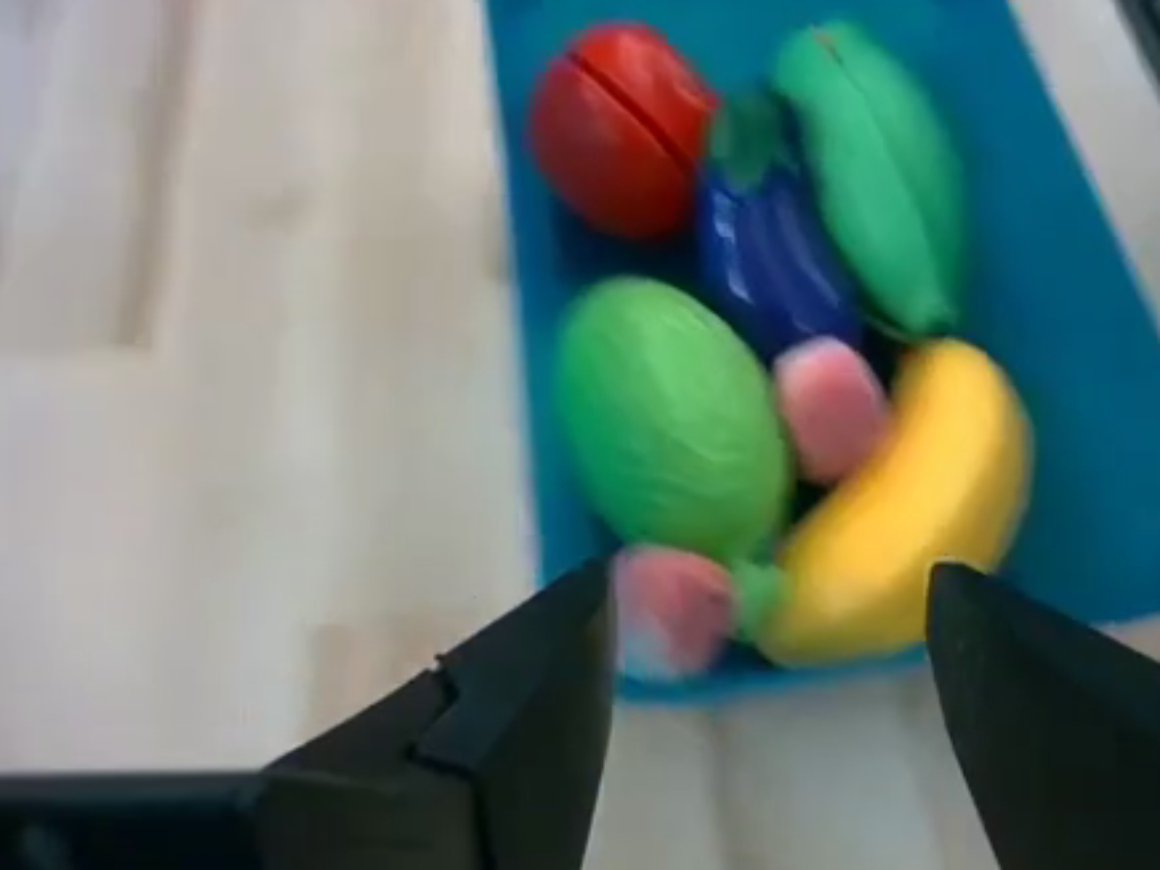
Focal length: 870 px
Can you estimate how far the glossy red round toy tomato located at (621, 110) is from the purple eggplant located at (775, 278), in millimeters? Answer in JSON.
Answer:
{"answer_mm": 56}
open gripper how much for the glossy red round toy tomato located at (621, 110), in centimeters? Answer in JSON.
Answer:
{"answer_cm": 4.4}
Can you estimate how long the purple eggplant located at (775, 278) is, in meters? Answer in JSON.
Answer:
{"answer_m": 0.057}
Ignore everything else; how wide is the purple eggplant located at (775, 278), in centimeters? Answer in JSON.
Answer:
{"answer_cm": 3.1}
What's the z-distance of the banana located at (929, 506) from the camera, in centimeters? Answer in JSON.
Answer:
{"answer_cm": 18.6}
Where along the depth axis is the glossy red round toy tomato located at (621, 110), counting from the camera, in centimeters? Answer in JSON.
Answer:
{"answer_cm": 21.0}
